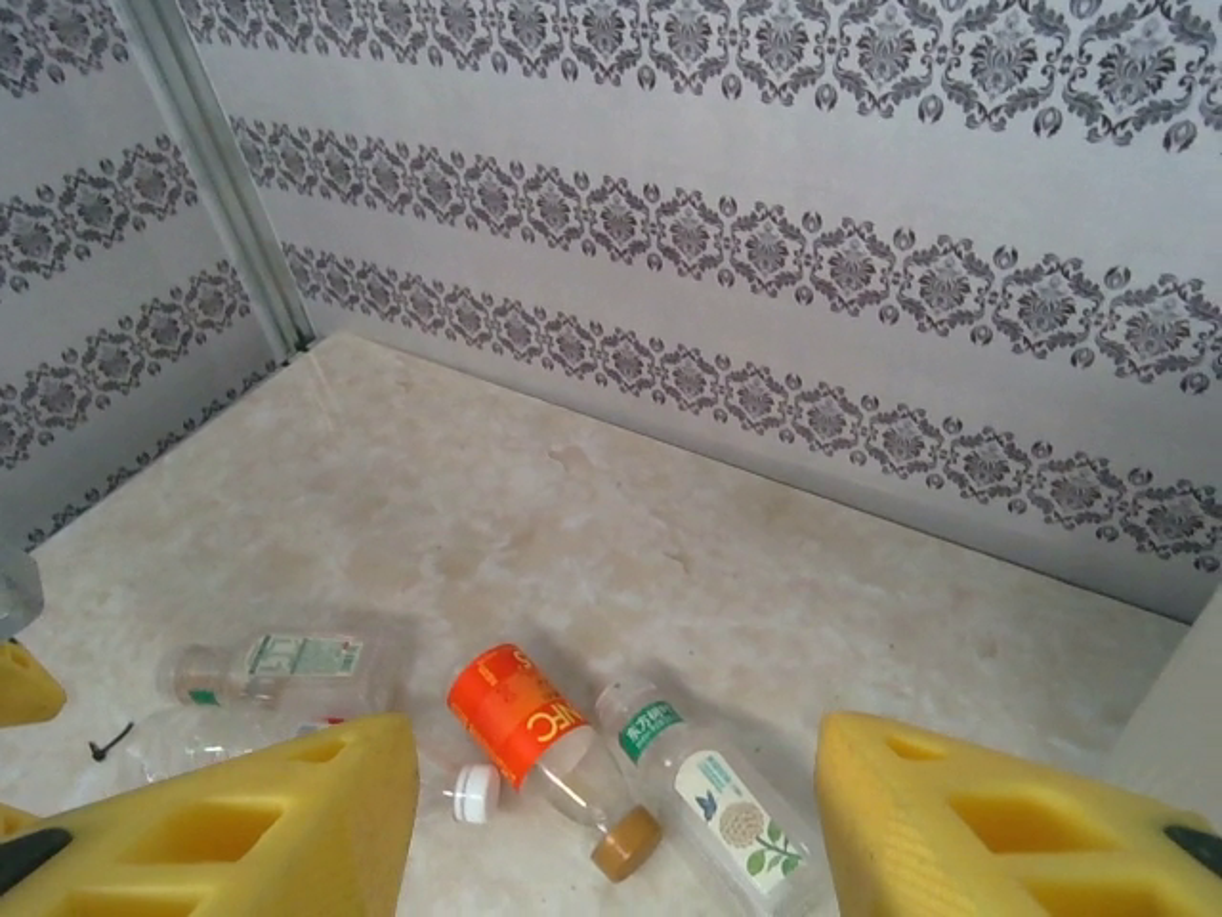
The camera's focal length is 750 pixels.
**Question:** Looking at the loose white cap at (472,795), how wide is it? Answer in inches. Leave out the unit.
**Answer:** 1.1

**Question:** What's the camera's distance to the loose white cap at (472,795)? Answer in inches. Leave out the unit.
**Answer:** 16.9

